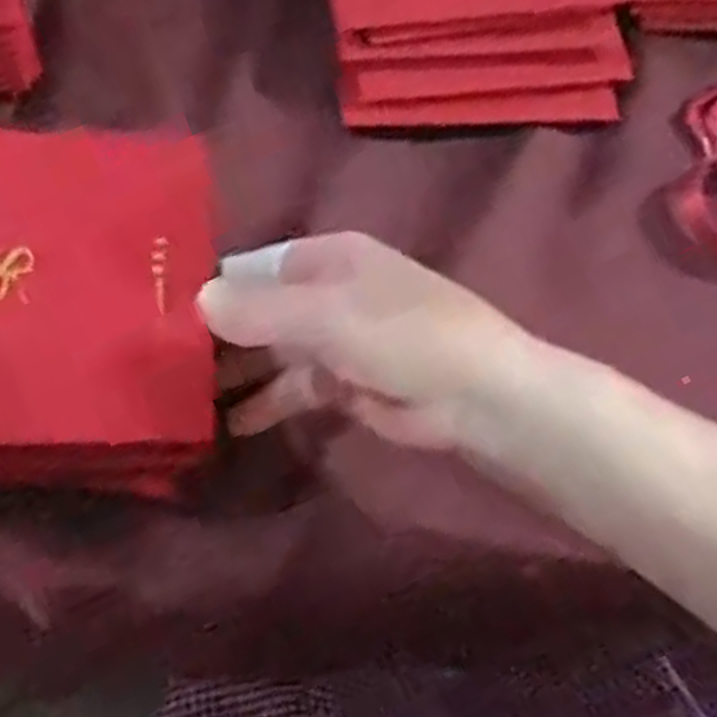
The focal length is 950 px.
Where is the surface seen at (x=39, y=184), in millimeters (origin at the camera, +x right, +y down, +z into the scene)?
(-136, -74, 391)

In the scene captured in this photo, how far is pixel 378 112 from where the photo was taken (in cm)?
47.6

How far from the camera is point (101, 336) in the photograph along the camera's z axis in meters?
0.375

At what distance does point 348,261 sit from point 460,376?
0.195 ft

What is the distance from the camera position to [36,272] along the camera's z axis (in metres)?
0.375

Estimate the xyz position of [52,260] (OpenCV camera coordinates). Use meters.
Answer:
(-0.126, -0.040, 0.378)

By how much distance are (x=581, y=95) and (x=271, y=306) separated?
23.5 centimetres

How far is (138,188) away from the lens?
0.396 meters

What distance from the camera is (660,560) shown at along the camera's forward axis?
1.128 feet

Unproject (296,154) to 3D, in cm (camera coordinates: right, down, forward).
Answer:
(-3.2, -10.2, 47.3)

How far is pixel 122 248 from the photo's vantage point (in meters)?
0.386

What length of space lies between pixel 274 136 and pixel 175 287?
124 mm

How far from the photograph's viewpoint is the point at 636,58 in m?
0.509

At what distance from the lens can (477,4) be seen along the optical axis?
1.598 feet

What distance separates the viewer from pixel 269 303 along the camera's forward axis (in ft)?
1.103

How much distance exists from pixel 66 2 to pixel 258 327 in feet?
0.843

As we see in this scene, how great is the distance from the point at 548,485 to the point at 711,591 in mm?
68
